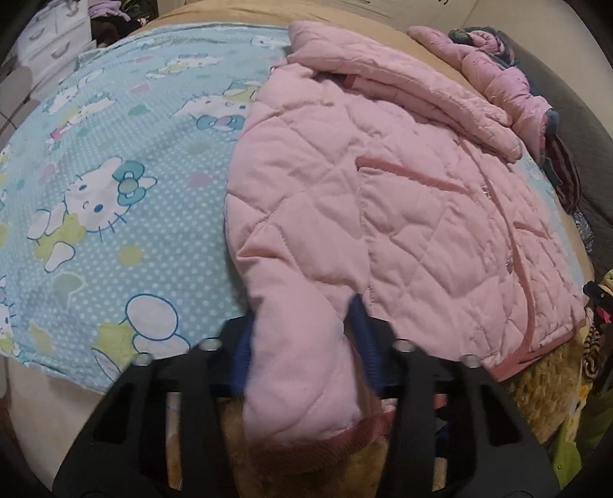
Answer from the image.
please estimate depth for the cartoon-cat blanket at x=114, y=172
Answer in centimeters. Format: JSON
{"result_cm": 14.4}
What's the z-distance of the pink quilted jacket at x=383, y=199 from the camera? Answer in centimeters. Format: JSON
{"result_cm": 15.5}
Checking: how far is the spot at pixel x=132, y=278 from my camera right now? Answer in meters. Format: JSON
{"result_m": 0.118}
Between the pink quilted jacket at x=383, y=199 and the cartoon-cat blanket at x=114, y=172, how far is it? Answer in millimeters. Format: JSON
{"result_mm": 217}
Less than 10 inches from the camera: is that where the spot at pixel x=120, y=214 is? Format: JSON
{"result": true}
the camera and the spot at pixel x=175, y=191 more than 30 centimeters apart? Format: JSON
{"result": false}
